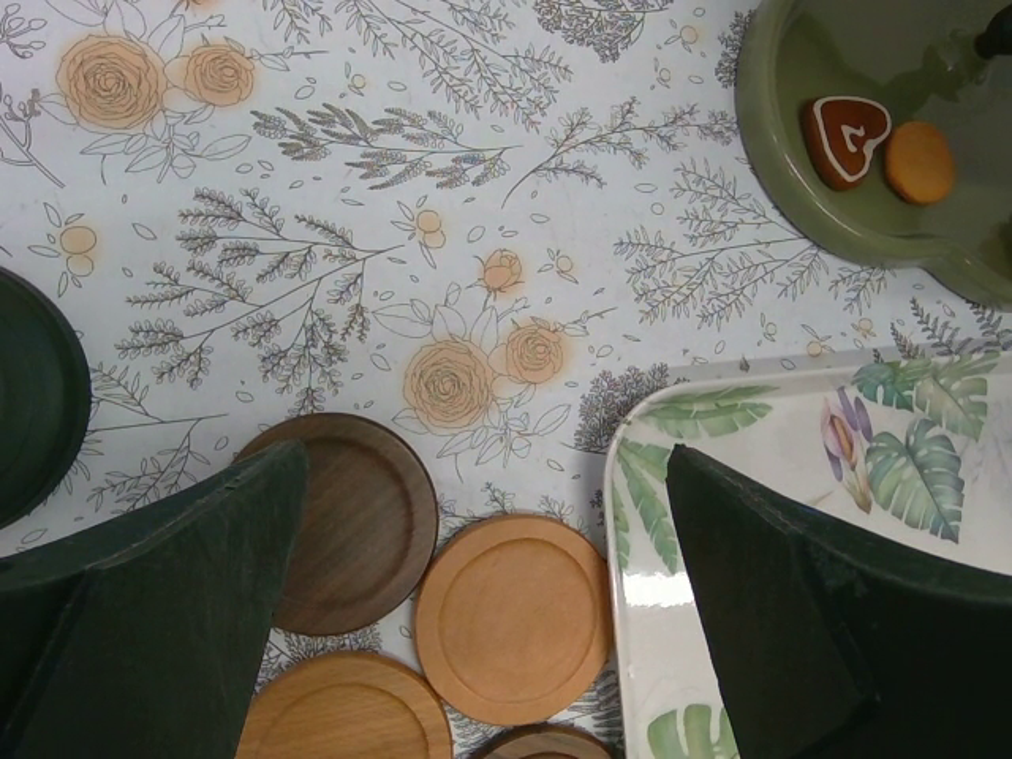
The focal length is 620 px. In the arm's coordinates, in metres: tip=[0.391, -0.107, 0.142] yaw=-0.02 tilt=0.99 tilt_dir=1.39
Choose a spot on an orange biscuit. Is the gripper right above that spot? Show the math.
Orange biscuit: pixel (919, 157)
Where the gripper would land: (424, 453)
Offset right in the image ~ 0.250 m
Offset up in the image ~ 0.152 m
Image right, in the arm's axes = (cos(yaw), sin(yaw)) = (cos(-0.02), sin(-0.02)) = (1.000, -0.020)
Image up, in the arm's axes = (-sin(yaw), cos(yaw)) = (0.020, 1.000)
Move = offset right * image right + offset up * image up = 0.250 * (1.000, -0.020) + 0.152 * (0.020, 1.000) = (0.253, 0.147) m
Goal = tip + move = (0.391, -0.107) + (0.253, 0.147) = (0.644, 0.040) m
Length of the move = sqrt(0.253**2 + 0.147**2) = 0.293 m
Lined up (within 0.02 m)? 0.293 >= 0.02, so no
